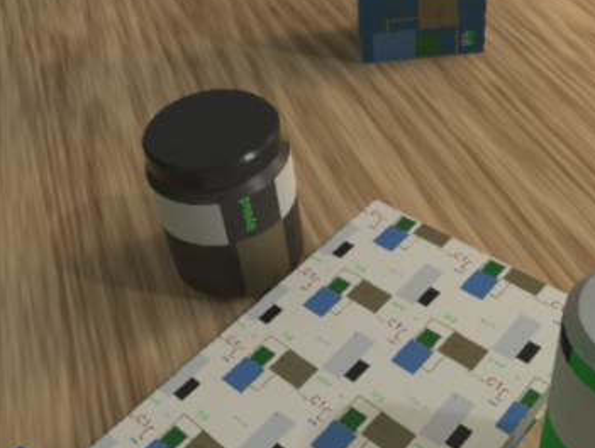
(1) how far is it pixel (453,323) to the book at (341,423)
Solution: 7.8 cm.
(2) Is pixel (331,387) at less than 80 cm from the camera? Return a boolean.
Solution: True
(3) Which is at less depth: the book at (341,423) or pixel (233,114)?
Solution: The book at (341,423).
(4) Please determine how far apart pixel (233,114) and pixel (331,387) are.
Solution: 15.0 cm.
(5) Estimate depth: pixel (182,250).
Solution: 42.3 cm.
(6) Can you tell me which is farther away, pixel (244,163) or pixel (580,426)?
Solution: Pixel (244,163).
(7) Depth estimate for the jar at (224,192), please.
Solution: 39.0 cm.
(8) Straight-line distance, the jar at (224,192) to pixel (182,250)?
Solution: 5.2 cm.
